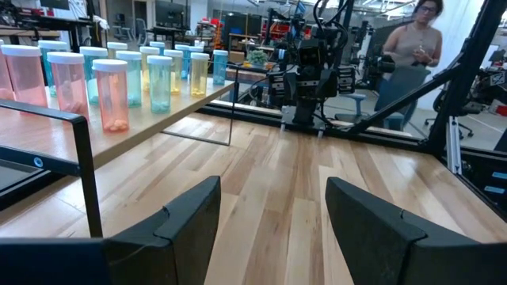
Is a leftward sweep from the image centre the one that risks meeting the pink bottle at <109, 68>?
yes
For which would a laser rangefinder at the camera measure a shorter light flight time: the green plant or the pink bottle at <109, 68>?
the pink bottle
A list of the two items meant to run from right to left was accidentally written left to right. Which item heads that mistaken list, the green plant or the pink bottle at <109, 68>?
the pink bottle
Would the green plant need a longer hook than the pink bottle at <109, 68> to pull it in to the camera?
yes
